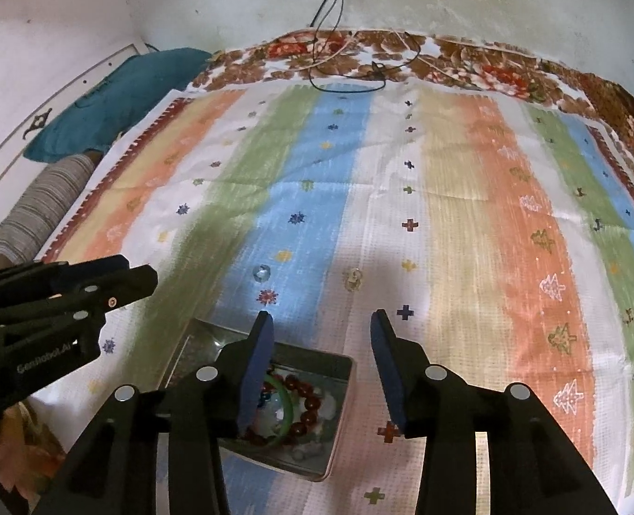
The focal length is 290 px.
Input: Tell me: point (x=385, y=429) or the teal pillow at (x=127, y=95), which is nearer the camera? Format: JSON
Output: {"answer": "point (x=385, y=429)"}
Input: which one is more distant point (x=308, y=251) or point (x=206, y=406)
Format: JSON
Output: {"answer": "point (x=308, y=251)"}
Input: From where this photo was taken, how far away is point (x=164, y=52) in millimetres? Format: JSON
Output: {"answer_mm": 746}
Input: From where this photo was taken, how far away is point (x=342, y=98) in millimetres? Format: JSON
Output: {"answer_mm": 560}
Input: Tell me how far into the scene point (x=510, y=178) sits, measured from the camera. I need it in millimetres. Format: JSON
Output: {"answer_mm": 361}
Input: Camera-to-point (x=488, y=212) range in millimetres? Format: JSON
Output: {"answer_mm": 327}
